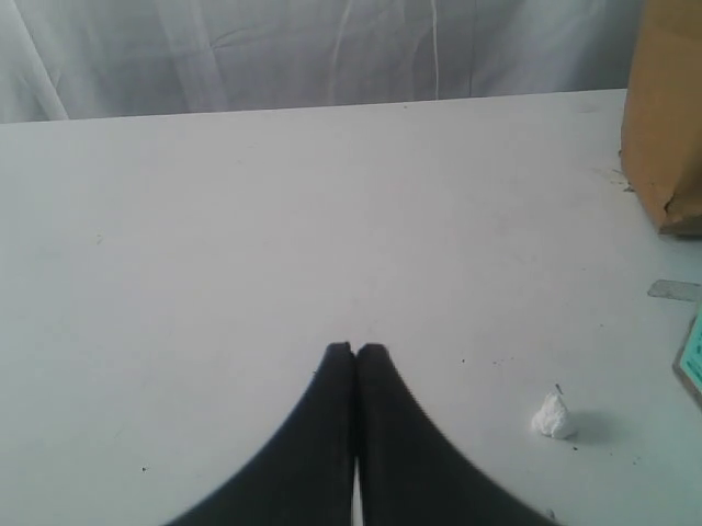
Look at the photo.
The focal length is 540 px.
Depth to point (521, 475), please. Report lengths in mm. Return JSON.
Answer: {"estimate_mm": 270}
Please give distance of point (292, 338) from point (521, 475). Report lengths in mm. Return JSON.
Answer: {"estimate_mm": 160}
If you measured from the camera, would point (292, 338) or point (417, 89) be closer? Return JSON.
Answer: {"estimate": "point (292, 338)"}
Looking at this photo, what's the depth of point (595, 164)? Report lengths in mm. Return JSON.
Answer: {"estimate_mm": 547}
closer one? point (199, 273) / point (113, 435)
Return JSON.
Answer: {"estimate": "point (113, 435)"}
